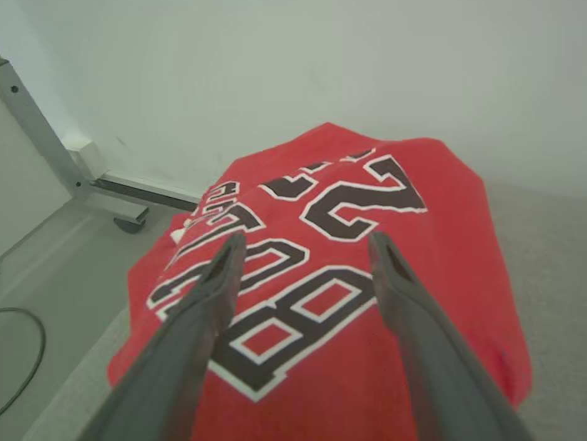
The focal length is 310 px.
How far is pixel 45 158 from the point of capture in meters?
0.64

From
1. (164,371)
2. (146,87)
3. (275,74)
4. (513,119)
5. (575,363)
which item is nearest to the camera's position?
(164,371)

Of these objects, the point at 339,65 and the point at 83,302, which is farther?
the point at 83,302

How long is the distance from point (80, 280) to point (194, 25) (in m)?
0.58

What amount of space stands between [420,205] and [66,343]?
685mm

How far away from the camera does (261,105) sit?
498 millimetres

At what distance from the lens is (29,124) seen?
588 mm

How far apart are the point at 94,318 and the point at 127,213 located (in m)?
0.24

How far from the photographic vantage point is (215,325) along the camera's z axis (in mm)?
82

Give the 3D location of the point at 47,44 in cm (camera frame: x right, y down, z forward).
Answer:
(-47.6, -34.1, 58.5)

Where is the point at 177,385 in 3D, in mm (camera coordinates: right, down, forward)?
(-24, 34, 61)

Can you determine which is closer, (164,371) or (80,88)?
(164,371)

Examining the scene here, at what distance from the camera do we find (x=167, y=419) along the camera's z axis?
0.184ft

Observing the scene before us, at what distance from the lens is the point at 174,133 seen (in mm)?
613

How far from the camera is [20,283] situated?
66.6cm

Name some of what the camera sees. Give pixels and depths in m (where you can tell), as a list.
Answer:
- black cable (43, 341)
- metal frame post (37, 130): 0.604 m
- garment (433, 259)

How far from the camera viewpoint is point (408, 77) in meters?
0.39
